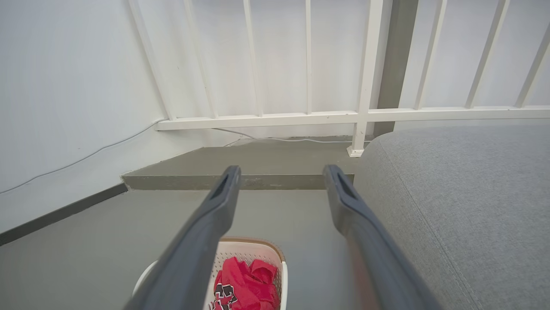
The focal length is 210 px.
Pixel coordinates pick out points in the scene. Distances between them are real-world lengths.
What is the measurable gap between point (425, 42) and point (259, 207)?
2.930ft

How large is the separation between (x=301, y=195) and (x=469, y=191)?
54.4 centimetres

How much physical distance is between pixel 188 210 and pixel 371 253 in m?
0.82

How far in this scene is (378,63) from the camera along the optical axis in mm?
917

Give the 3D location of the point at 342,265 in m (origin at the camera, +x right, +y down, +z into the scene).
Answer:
(0.174, 0.287, 0.547)

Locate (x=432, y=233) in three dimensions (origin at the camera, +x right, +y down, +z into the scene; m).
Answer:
(0.201, 0.100, 0.265)

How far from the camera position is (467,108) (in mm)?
732

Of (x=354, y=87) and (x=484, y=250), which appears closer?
(x=484, y=250)

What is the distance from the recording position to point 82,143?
0.76m

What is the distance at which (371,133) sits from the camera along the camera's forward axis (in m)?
1.00

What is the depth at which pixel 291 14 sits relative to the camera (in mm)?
851

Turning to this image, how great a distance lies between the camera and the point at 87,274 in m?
0.59

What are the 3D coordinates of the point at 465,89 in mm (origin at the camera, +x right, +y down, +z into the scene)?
(786, -272, 851)

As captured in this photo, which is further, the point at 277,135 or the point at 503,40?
the point at 277,135

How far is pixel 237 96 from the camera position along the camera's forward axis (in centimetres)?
104.3

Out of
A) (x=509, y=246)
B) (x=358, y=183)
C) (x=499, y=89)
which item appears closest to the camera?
(x=509, y=246)

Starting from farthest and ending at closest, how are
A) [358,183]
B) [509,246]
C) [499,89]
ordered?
[499,89]
[358,183]
[509,246]

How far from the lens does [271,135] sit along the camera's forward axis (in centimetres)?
109.5

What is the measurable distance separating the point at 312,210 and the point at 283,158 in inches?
10.31

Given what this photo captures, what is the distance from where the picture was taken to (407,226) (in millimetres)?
300

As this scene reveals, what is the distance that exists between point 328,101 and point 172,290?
104.2 centimetres

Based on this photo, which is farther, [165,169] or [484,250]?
[165,169]

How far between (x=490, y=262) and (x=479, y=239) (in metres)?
0.03
